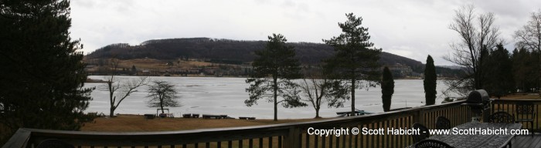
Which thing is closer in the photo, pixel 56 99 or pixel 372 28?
pixel 56 99

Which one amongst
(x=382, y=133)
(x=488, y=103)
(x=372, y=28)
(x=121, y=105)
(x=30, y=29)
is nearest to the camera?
(x=382, y=133)

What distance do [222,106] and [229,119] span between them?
24.0 m

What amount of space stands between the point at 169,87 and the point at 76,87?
42072 mm

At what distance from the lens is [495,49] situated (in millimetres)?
43000

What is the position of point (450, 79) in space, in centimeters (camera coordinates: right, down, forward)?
(1395, 39, 3234)

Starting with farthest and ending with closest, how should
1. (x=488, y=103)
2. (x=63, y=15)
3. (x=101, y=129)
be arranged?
1. (x=101, y=129)
2. (x=63, y=15)
3. (x=488, y=103)

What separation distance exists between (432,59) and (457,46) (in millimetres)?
14910

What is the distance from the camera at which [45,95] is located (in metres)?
16.2

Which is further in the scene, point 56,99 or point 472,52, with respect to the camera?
point 472,52

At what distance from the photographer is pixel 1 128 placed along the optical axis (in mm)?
18438

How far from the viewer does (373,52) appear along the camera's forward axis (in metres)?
38.9

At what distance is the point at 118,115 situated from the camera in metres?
46.0

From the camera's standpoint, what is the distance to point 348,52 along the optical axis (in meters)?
39.2

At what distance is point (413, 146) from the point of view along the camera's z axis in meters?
4.91

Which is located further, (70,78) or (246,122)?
(246,122)

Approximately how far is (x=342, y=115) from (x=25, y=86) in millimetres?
34118

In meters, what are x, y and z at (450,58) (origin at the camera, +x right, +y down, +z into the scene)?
(12.81, -1.07, 29.70)

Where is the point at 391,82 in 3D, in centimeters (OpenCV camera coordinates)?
(1314, 88, 4525)

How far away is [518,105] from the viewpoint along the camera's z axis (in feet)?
30.7

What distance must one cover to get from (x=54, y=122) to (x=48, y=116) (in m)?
0.47

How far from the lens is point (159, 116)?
4634cm

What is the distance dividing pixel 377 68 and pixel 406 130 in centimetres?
3572
